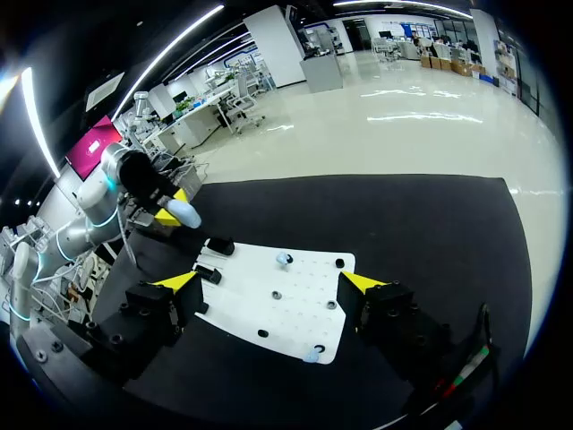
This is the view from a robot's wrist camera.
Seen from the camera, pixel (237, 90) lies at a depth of 9.8 feet.
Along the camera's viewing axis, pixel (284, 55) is 12.0 feet out.
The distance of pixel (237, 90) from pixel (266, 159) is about 6.3 feet.
